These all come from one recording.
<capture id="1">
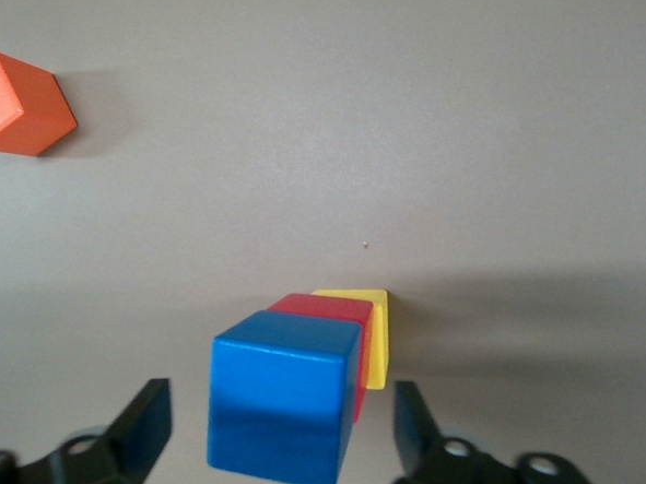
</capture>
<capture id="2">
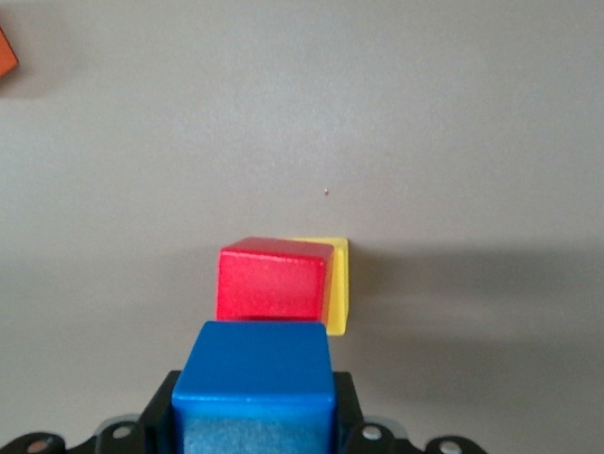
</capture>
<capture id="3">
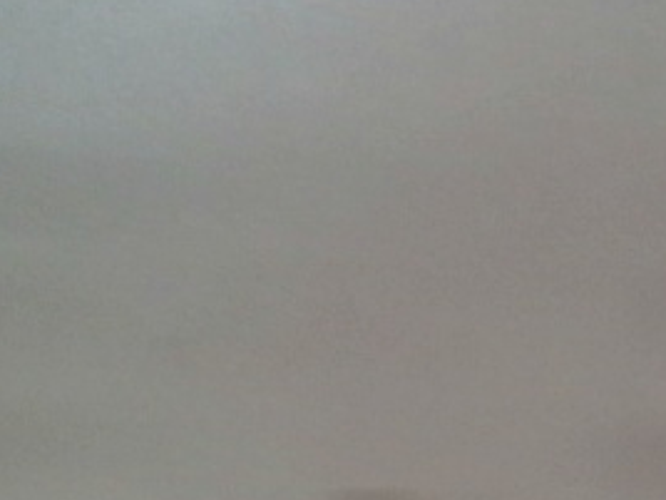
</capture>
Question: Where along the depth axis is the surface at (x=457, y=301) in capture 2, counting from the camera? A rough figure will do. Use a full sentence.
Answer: As far as I can tell, the surface at (x=457, y=301) in capture 2 is 11 inches from the camera.

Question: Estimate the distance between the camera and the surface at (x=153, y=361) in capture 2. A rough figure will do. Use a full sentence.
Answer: Measured from the camera, the surface at (x=153, y=361) in capture 2 is 12 inches away.

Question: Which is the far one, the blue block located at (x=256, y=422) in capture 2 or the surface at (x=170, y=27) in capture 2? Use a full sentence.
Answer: Of the blue block located at (x=256, y=422) in capture 2 and the surface at (x=170, y=27) in capture 2, the more remote from the camera is the surface at (x=170, y=27) in capture 2.

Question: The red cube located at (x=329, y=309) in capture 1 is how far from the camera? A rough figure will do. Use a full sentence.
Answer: As far as I can tell, the red cube located at (x=329, y=309) in capture 1 is 8 inches from the camera.

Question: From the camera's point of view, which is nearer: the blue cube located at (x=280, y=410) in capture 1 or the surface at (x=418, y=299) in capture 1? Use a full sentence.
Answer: Of the blue cube located at (x=280, y=410) in capture 1 and the surface at (x=418, y=299) in capture 1, the one in front from the camera's view is the blue cube located at (x=280, y=410) in capture 1.

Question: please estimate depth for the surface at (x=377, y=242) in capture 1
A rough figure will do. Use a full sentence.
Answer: The surface at (x=377, y=242) in capture 1 appears at a camera distance of 11 inches.

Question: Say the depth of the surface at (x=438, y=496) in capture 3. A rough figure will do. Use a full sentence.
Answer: The z-distance from the camera to the surface at (x=438, y=496) in capture 3 is 23 inches.

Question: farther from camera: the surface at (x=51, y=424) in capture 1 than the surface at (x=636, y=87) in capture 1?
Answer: Yes.

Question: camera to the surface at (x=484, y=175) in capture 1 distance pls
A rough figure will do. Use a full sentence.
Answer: Seen from the camera, the surface at (x=484, y=175) in capture 1 lies at a depth of 11 inches.

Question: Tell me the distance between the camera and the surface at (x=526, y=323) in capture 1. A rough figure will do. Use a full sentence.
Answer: The surface at (x=526, y=323) in capture 1 sits 11 inches from the camera.

